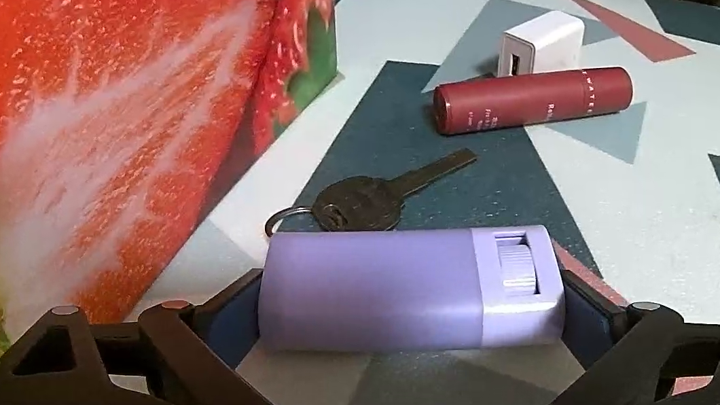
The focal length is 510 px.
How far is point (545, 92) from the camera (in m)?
0.23
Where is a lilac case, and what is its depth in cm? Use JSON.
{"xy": [482, 286], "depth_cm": 11.7}
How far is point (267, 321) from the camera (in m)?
0.11
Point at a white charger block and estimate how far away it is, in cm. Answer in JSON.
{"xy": [546, 44], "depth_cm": 24.6}
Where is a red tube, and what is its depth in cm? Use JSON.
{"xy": [494, 102], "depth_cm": 22.9}
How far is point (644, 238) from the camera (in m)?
0.19
